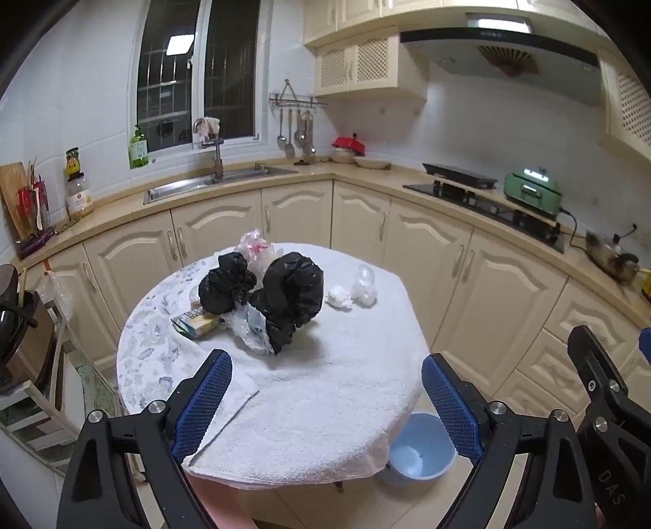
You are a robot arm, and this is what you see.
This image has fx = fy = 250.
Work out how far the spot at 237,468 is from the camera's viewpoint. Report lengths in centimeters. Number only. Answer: 20.6
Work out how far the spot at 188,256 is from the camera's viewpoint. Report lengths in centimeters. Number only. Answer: 96.7
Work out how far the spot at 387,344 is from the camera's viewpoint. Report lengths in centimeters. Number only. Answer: 36.9
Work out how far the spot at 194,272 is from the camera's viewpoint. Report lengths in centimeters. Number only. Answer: 52.8
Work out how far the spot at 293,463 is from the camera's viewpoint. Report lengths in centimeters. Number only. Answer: 21.9
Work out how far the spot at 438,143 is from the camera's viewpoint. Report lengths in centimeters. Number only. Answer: 121.5
